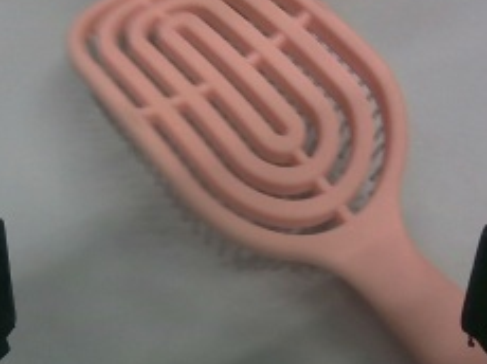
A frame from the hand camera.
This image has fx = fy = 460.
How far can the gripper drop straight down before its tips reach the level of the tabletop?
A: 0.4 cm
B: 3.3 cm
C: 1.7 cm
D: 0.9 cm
B

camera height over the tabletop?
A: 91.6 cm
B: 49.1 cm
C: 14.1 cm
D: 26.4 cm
C

